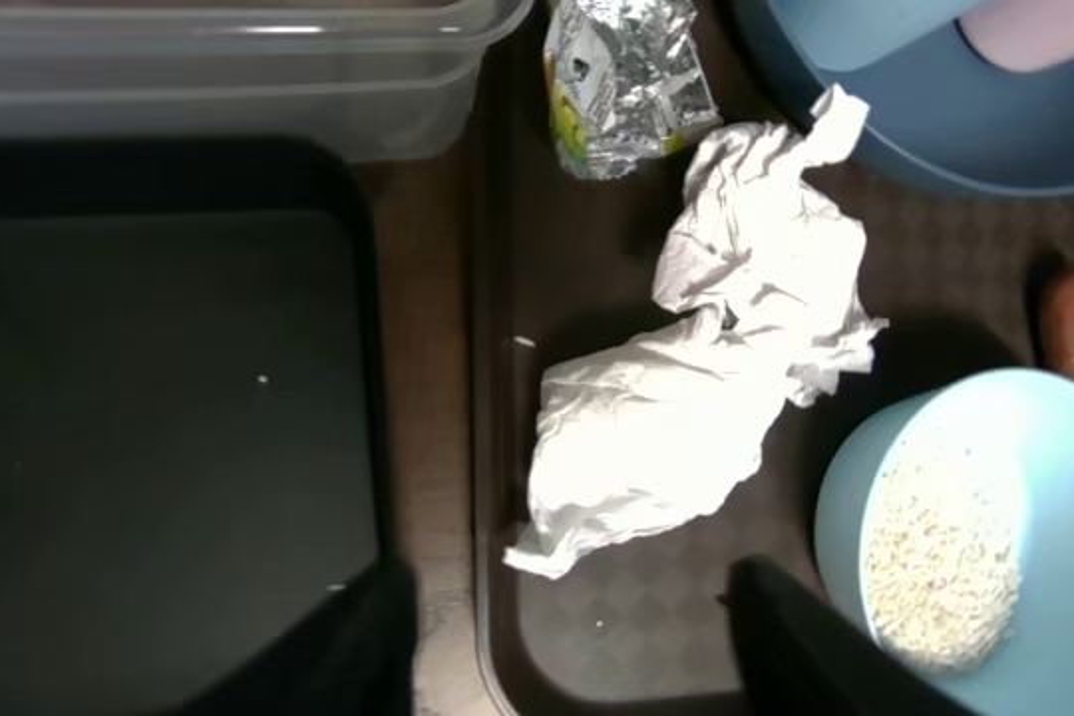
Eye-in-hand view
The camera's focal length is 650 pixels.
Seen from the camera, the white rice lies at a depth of 0.24 m.
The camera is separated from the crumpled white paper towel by 0.21 m.
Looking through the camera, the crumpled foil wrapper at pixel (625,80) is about 0.23 m away.
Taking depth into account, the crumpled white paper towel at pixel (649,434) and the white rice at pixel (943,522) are 0.13 m apart.
